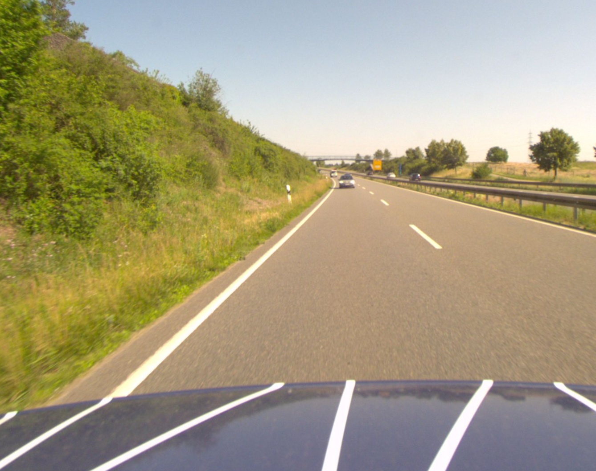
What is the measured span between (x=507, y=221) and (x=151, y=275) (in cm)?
1115

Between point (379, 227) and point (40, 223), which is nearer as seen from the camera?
point (40, 223)

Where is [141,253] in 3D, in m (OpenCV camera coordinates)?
(-3.06, 0.31, 8.87)

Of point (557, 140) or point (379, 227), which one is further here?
point (557, 140)

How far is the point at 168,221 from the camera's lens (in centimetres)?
1195

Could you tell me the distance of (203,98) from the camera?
3200 cm

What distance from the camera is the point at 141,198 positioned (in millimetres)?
11978

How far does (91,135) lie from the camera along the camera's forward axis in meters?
10.1

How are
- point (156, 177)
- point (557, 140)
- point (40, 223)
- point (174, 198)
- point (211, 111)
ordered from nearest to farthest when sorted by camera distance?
point (40, 223) < point (156, 177) < point (174, 198) < point (211, 111) < point (557, 140)

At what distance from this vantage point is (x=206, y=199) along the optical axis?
681 inches

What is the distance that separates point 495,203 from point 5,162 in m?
18.7

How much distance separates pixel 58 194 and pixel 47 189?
38 centimetres

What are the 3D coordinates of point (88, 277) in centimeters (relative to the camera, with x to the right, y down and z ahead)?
(-339, 63, 746)

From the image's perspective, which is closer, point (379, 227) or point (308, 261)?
point (308, 261)

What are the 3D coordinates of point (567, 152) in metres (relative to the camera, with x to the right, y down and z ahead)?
(36.83, -11.01, 49.74)

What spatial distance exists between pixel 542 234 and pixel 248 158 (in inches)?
772

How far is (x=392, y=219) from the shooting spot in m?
14.6

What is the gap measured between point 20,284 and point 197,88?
2826 centimetres

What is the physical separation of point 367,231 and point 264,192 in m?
15.6

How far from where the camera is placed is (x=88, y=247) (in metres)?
8.70

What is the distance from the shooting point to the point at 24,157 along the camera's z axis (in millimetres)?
8127

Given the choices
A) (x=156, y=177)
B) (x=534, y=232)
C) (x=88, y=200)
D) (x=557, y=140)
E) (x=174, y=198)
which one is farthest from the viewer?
(x=557, y=140)

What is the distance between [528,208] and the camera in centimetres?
1477
